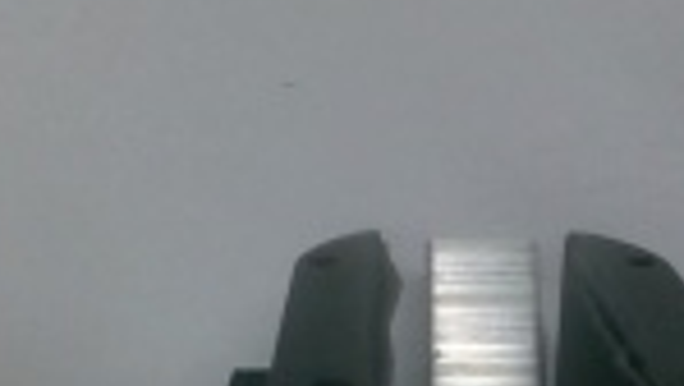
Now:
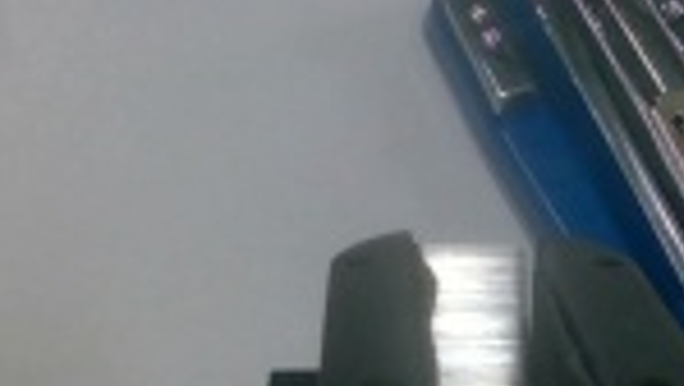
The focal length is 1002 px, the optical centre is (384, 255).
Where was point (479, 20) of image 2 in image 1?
out of view
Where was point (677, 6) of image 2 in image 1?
out of view
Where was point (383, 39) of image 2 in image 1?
out of view
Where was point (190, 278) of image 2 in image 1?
out of view
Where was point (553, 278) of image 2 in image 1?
on the gripper
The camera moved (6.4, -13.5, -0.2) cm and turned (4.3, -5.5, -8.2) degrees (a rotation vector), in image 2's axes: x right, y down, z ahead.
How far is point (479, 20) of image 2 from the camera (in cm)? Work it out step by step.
Match in image 1: out of view, so can't triangulate
Depth by eye ≈ 22.9 cm
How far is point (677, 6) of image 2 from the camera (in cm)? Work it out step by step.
Match in image 1: out of view, so can't triangulate
Depth by eye ≈ 22.8 cm
